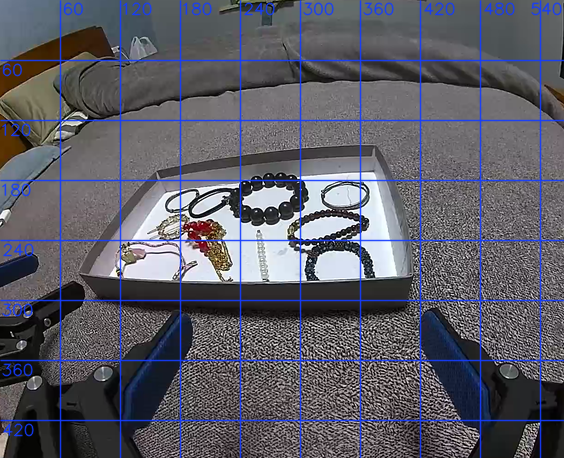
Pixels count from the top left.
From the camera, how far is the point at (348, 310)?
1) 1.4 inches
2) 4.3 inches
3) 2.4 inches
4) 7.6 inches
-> 4)
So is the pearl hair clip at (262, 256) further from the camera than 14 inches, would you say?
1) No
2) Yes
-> 1)
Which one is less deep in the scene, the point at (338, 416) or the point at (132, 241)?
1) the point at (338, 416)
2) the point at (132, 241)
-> 1)
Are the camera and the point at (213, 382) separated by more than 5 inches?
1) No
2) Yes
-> 2)
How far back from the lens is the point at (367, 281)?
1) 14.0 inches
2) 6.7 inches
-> 2)
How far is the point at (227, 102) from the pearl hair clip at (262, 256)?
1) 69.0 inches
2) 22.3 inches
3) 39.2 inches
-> 2)
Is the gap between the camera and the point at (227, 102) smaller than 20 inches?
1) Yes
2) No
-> 2)
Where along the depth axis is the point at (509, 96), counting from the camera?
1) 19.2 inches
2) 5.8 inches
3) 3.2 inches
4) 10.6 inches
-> 1)
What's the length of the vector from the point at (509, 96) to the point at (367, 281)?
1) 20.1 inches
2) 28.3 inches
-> 2)
